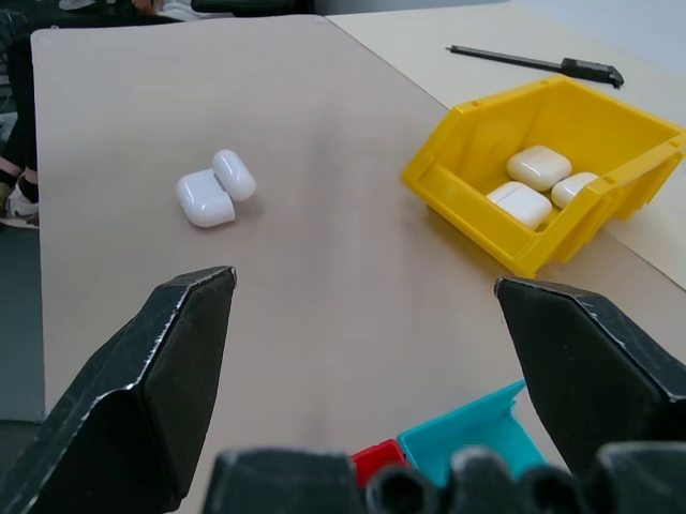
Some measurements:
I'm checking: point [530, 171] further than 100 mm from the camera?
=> yes
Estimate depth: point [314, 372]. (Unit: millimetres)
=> 233 mm
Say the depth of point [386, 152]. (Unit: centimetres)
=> 38.8 cm
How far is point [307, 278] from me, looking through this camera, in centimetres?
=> 28.1 cm
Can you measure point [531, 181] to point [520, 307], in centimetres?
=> 28.8 cm
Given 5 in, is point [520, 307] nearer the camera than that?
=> yes
